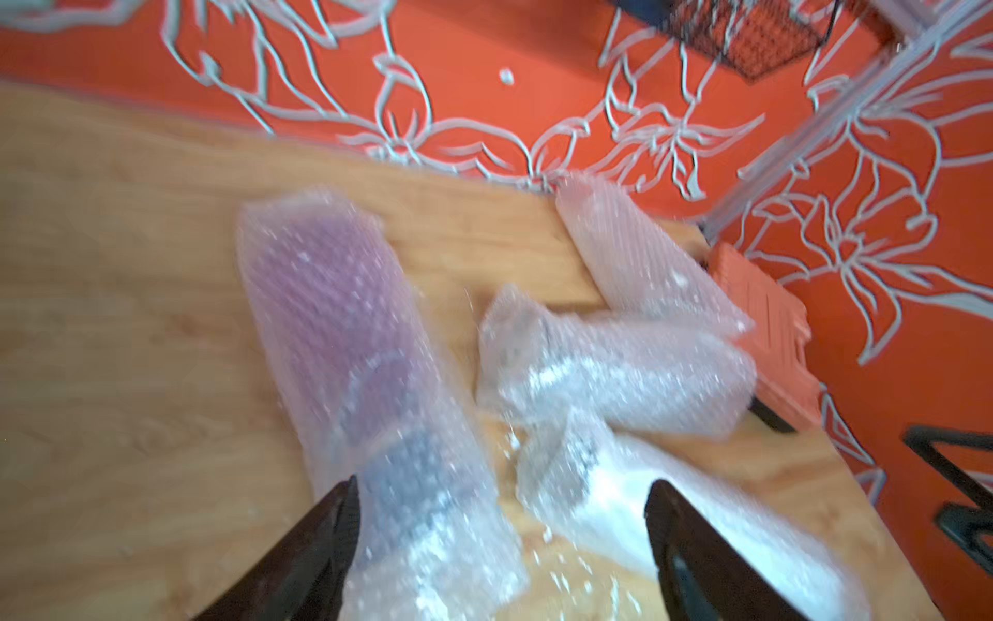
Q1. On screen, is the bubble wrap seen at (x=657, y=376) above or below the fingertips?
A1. The bubble wrap seen at (x=657, y=376) appears above the fingertips in the frame.

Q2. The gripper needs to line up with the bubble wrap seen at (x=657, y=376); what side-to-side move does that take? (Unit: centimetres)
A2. My estimate is 14.0 cm to the right.

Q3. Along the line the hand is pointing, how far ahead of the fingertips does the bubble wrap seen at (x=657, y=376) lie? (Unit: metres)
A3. 0.189 m along the approach axis.

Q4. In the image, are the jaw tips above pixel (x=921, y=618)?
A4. Yes.

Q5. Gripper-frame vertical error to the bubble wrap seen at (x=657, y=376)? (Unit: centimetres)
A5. Move the gripper 11.1 cm down.

